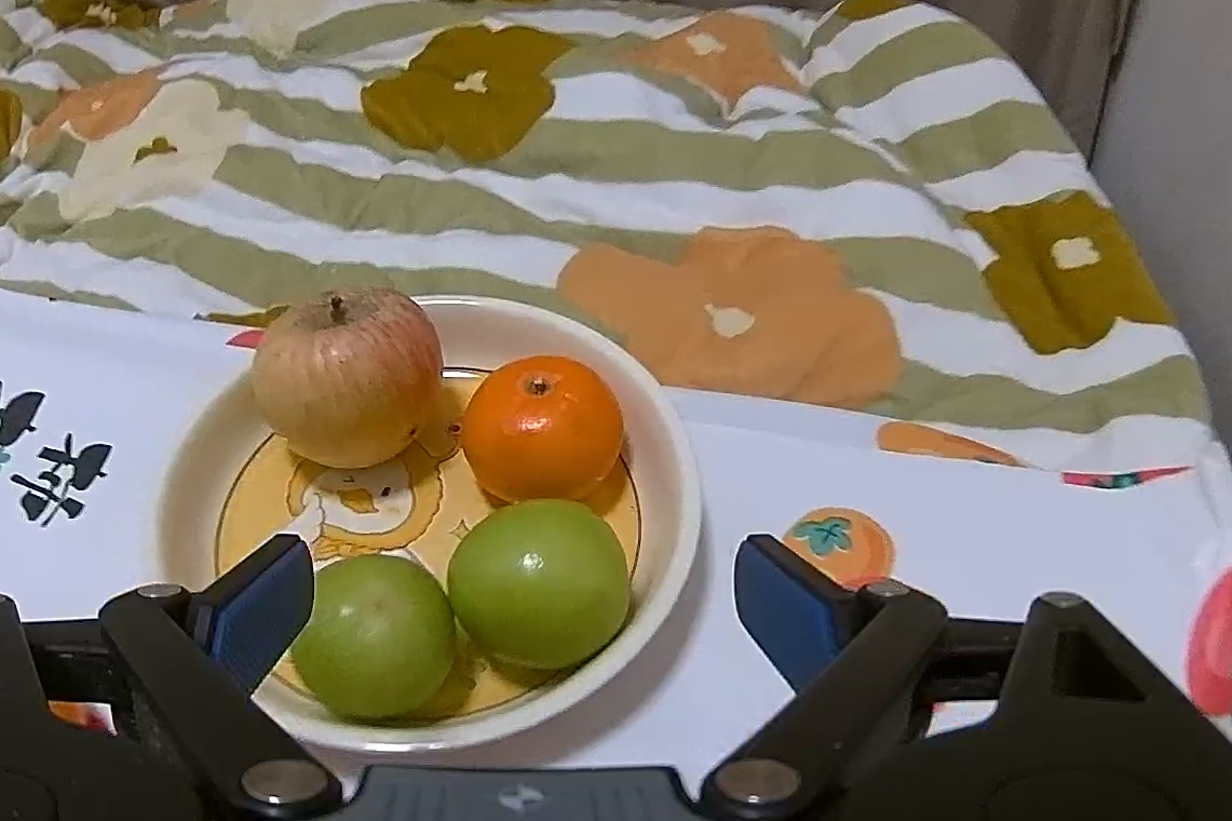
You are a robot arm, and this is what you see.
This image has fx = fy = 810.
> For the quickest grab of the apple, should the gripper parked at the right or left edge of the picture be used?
left
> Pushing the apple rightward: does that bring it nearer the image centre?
yes
